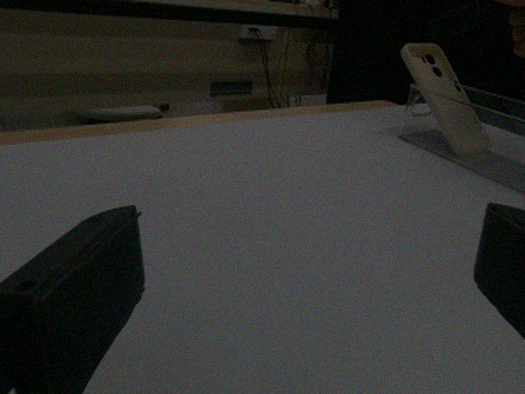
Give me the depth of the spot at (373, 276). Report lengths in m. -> Roughly 0.235 metres from the viewpoint.
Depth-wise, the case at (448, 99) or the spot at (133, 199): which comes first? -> The nearer one is the spot at (133, 199).
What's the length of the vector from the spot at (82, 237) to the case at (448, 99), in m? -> It's about 0.486 metres.
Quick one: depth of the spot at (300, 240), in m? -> The camera is 0.263 metres from the spot at (300, 240).
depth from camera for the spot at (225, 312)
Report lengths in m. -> The camera is 0.198 metres from the spot at (225, 312).
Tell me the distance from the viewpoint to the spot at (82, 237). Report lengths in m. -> Somewhere near 0.076 metres.
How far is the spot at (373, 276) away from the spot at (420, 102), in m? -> My estimate is 0.320 metres.
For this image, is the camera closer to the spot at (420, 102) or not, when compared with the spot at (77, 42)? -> Yes
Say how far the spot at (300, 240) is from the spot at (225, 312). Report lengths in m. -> 0.087 metres
